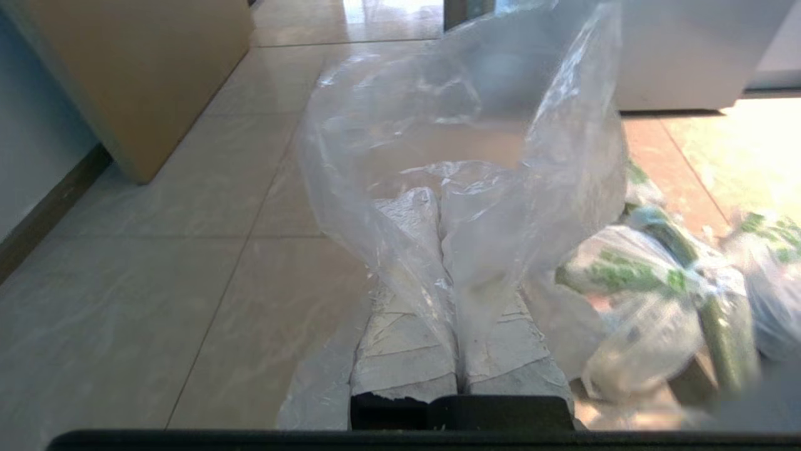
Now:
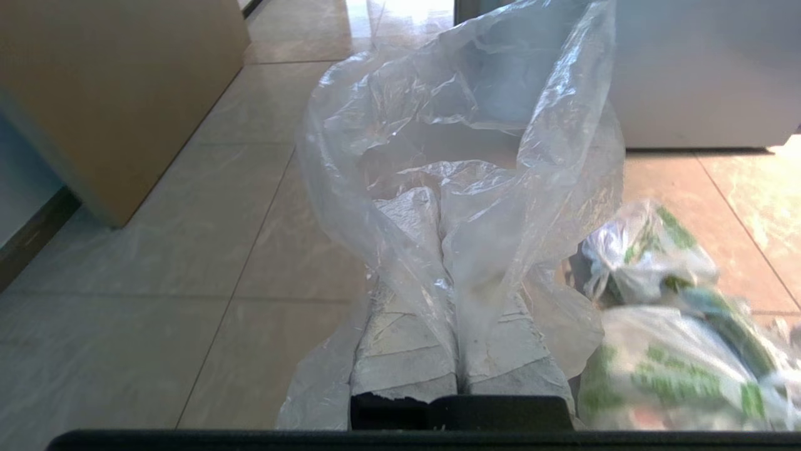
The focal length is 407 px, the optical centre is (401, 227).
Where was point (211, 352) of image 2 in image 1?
[233, 277]
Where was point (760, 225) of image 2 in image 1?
[708, 171]
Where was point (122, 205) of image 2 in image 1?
[147, 164]
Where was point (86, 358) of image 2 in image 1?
[124, 284]
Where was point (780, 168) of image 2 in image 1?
[729, 126]
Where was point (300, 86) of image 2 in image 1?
[302, 66]
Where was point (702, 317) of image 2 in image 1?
[646, 229]
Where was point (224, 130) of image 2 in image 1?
[234, 103]
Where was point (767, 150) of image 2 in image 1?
[719, 112]
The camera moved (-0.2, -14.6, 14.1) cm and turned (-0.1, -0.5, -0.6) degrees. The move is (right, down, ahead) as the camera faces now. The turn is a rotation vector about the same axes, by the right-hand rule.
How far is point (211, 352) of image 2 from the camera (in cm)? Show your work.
Match in image 1: (233, 277)
Lens distortion: small
With the camera's turn undone = (233, 277) rotated by (0.1, 0.5, 0.6) degrees = (237, 274)
Shift in y = 274 − 352 = -78 px
Pixels from centre = 274 − 227 = 47 px
Depth = (focal length × move down − pixels from centre × move ahead) / shift = (407 × (-14.6) − 47 × 14.1) / (-78) = (-5942.2 − 662.7) / (-78) = -6604.9 / (-78) = 84.7 cm
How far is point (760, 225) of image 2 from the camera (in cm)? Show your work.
Match in image 1: (708, 171)
Lens distortion: small
With the camera's turn undone = (708, 171) rotated by (0.1, 0.5, 0.6) degrees = (714, 173)
Shift in y = 173 − 225 = -52 px
Pixels from centre = 173 − 227 = -54 px
Depth = (focal length × move down − pixels from centre × move ahead) / shift = (407 × (-14.6) − (-54) × 14.1) / (-52) = (-5942.2 − (-761.4)) / (-52) = -5180.8 / (-52) = 99.6 cm
